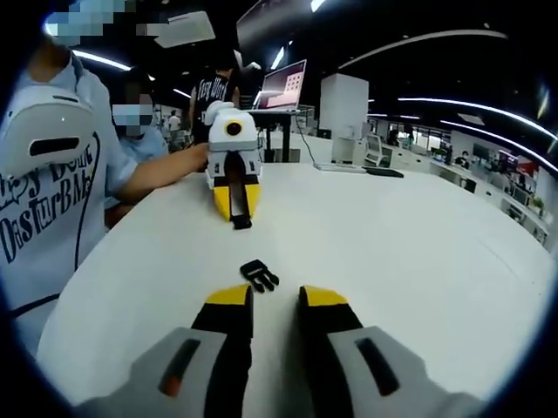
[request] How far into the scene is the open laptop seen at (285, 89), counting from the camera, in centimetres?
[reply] Somewhere near 67.4 cm.
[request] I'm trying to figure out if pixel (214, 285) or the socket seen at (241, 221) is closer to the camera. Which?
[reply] The nearer one is pixel (214, 285).
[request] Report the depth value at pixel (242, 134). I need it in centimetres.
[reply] Around 25.3 cm.
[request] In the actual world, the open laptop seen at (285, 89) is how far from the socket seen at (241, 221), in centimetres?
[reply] Around 70.5 cm, point to point.
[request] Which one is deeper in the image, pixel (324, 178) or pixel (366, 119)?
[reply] That's pixel (366, 119).
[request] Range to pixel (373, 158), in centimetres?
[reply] 284.9 cm from the camera.
